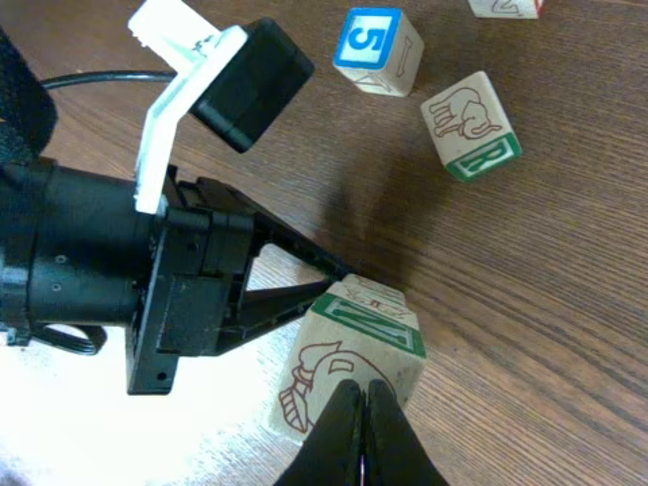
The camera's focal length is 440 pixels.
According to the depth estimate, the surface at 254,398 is 25.8 cm from the camera.
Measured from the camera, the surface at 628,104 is 17.1 cm away.
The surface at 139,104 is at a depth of 35.4 cm.
